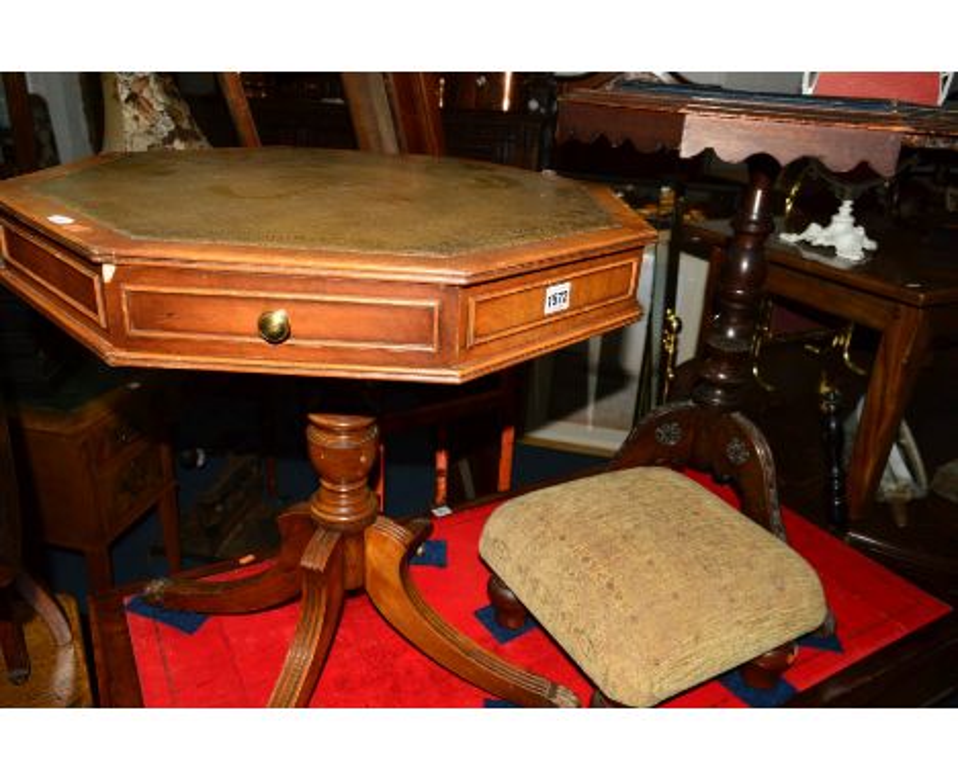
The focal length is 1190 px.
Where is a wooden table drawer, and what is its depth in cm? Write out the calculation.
Pixel: (299, 310)
Opposite edges: (123, 306), (434, 326)
Size in pixels = √((434 - 123)² + (326 - 306)²) = 312 px
Physical size ≈ 28.7 cm
Distance from the camera = focal length × physical size / size in pixels = 1190 × 28.7 / 312 = 109.5 cm
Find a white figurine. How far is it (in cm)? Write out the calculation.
Pixel: (836, 234)
Opposite edges: (780, 234), (877, 244)
Size in pixels = √((877 - 780)² + (244 - 234)²) = 98 px
Physical size ≈ 14.9 cm
Distance from the camera = focal length × physical size / size in pixels = 1190 × 14.9 / 98 = 180.9 cm
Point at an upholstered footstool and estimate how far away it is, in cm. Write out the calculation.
Pixel: (651, 578)
Opposite edges: (484, 537), (819, 623)
Size in pixels = √((819 - 484)² + (623 - 537)²) = 346 px
Physical size ≈ 38.3 cm
Distance from the camera = focal length × physical size / size in pixels = 1190 × 38.3 / 346 = 131.7 cm
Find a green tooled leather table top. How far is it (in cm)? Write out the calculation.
Pixel: (320, 203)
Opposite edges: (1, 191), (615, 222)
Size in pixels = √((615 - 1)² + (222 - 191)²) = 615 px
Physical size ≈ 64.1 cm
Distance from the camera = focal length × physical size / size in pixels = 1190 × 64.1 / 615 = 124.0 cm
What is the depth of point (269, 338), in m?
1.090
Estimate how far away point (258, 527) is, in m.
2.027
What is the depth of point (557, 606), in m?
1.310
